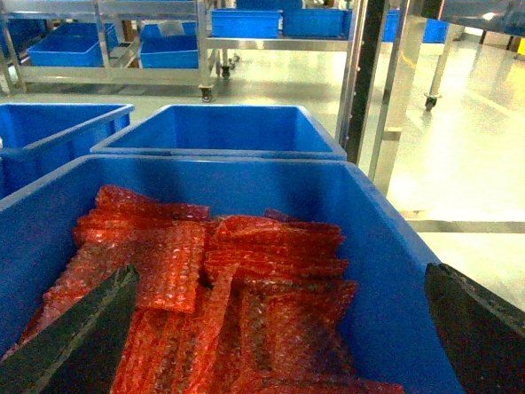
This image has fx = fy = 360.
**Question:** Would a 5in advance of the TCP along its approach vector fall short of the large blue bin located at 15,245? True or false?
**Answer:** True.

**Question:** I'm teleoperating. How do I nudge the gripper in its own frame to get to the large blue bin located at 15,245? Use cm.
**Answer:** 21.4cm left, then 12.0cm down, then 16.7cm forward.

